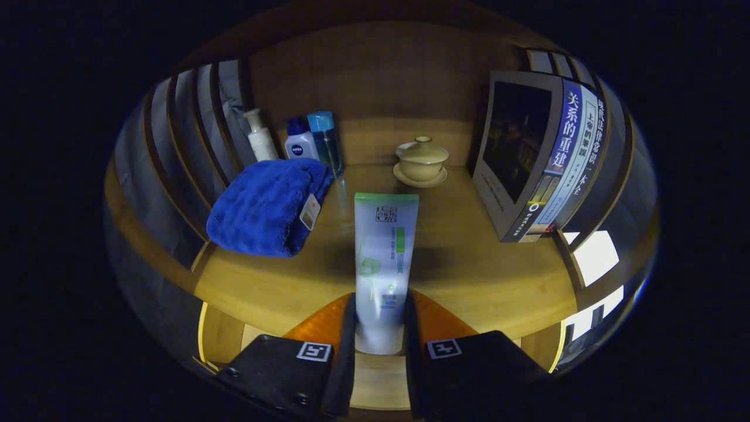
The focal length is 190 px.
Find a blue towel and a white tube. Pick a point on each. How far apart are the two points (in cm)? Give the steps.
Blue towel: at (254, 226), depth ≈ 20.6 cm
White tube: at (384, 211), depth ≈ 10.8 cm
Difference across the image ≈ 16.2 cm
Depth difference = 20.6 - 10.8 = 9.8 cm
Total distance = sqrt(difference across the image^2 + depth difference^2) = sqrt(16.2^2 + 9.8^2) = 18.9 cm
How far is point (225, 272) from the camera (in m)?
0.209
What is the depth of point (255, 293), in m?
0.190
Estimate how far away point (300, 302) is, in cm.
18.5
